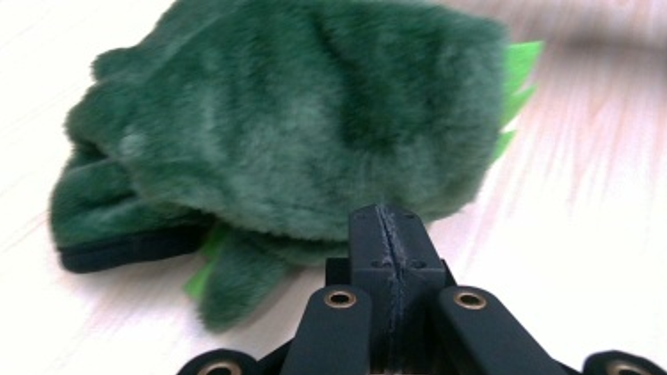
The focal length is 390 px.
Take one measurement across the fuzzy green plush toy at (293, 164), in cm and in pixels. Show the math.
True size ≈ 14.3 cm
Edges: (68, 164), (488, 164)
Size in the image = 488 - 68 = 420 px
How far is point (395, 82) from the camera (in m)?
0.12
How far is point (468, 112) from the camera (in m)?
0.11
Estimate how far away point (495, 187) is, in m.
0.19
